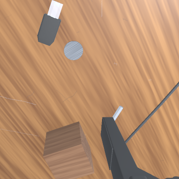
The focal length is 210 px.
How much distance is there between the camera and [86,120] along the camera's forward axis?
27.6 cm

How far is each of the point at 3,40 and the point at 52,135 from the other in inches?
5.12

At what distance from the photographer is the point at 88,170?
0.250m

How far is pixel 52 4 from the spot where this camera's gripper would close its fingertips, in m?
0.133

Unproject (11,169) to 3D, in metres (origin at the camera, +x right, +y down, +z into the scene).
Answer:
(-0.114, 0.117, 0.297)

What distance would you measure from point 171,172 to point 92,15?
0.262 meters

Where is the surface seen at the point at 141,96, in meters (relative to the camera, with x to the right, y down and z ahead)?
(0.065, 0.009, 0.270)

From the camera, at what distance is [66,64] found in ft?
0.795

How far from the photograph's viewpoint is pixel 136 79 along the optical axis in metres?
0.260

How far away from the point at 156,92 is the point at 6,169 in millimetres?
236

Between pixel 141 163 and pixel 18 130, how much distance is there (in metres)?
0.185

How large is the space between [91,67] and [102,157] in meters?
0.138

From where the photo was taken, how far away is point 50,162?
23.9 centimetres

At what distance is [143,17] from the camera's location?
23.1 cm

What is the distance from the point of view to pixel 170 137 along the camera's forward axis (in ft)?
0.990

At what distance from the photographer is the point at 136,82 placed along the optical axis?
0.857 ft

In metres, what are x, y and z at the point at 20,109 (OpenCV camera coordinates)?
(-0.088, 0.025, 0.259)

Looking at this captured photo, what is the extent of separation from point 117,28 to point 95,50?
0.109 ft

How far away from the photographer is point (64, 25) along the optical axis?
224mm
